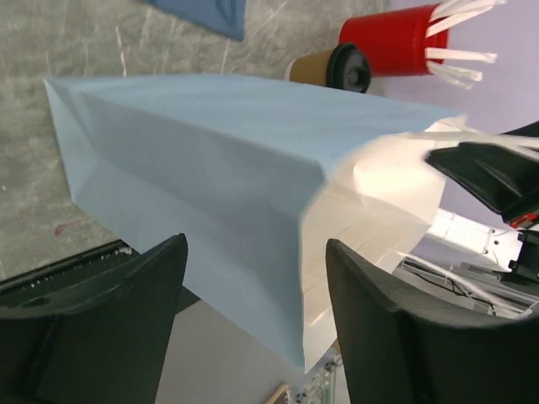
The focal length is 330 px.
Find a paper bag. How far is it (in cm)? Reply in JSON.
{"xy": [264, 168], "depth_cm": 14.5}
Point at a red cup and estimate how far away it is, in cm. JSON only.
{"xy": [392, 38], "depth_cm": 52.5}
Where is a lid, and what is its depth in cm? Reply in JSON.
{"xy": [349, 71], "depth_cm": 44.1}
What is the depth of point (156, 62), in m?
0.35
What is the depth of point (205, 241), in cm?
18.9
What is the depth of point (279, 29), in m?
0.47
